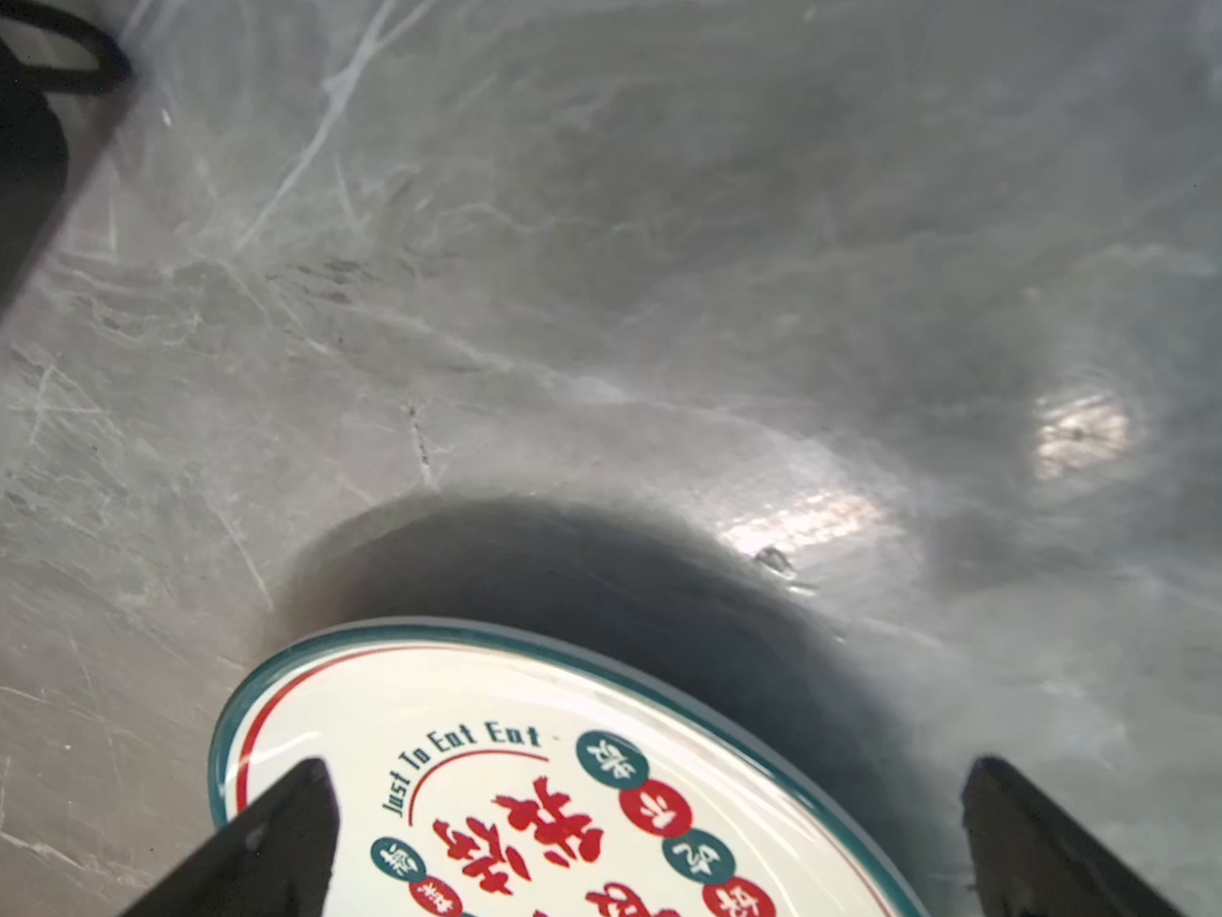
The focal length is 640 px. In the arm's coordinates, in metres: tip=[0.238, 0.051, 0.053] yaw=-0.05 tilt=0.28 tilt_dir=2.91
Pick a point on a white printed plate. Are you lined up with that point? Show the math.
White printed plate: pixel (591, 857)
Going straight down, the gripper lands at: (716, 593)
Error right in the picture ≈ -0.030 m
Error up in the picture ≈ -0.085 m
Picture right, in the arm's axes = (cos(yaw), sin(yaw)) = (cos(-0.05), sin(-0.05)) = (0.999, -0.050)
Picture up, in the arm's axes = (-sin(yaw), cos(yaw)) = (0.050, 0.999)
Move = error right · picture right + error up · picture up = -0.030 · (0.999, -0.050) + (-0.085) · (0.050, 0.999) = (-0.034, -0.083) m
Target = tip + move = (0.238, 0.051) + (-0.034, -0.083) = (0.204, -0.032) m
Length of the move = √((-0.034)² + (-0.083)²) = 0.090 m
Lined up (within 0.02 m)? 0.090 ≥ 0.02, so no
